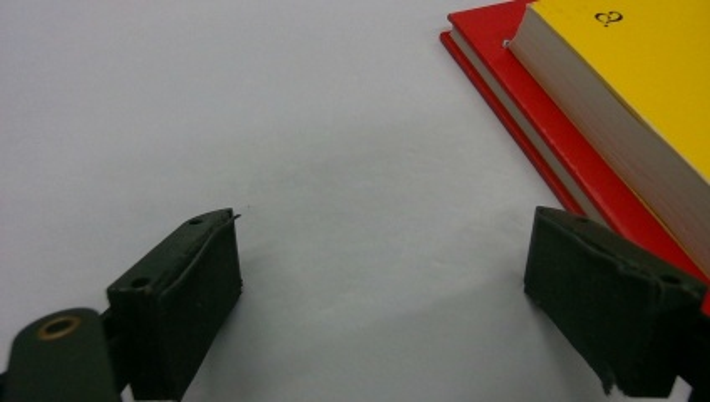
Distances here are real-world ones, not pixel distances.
### The spot at (449, 175) and the spot at (208, 277): distance? No need to be exact.
The actual distance between the spot at (449, 175) and the spot at (208, 277) is close to 8 cm.

### Based on this photo, what's the distance between the spot at (401, 242) and the spot at (146, 185)? No need to be exact.
Between the spot at (401, 242) and the spot at (146, 185), the distance is 8 cm.

### which one is more distant the spot at (571, 305) or the spot at (41, 151)
Checking the spot at (571, 305) against the spot at (41, 151), the farther from the camera turns out to be the spot at (41, 151).

### Depth estimate for the spot at (449, 175), please. No need to be exact.
The camera is separated from the spot at (449, 175) by 12 cm.

### I need to know: is the spot at (146, 185) nearer the camera than the spot at (208, 277) is? Reply YES or NO.
NO.

